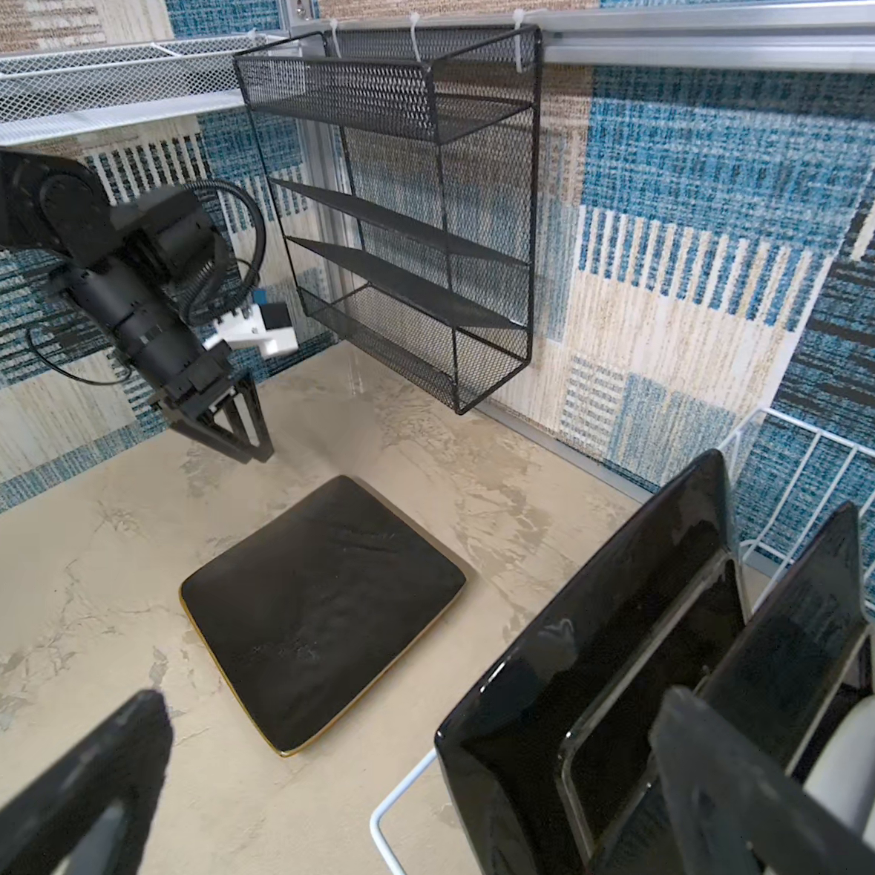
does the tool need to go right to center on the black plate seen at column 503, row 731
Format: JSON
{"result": true}
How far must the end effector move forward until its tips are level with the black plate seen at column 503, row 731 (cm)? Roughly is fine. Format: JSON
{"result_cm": 6}
